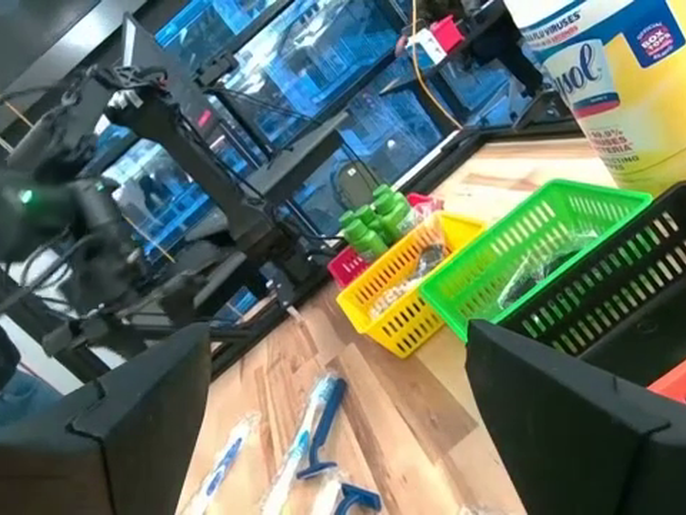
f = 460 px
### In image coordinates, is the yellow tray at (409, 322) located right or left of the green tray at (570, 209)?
left

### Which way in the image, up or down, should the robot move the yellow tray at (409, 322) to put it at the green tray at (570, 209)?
up

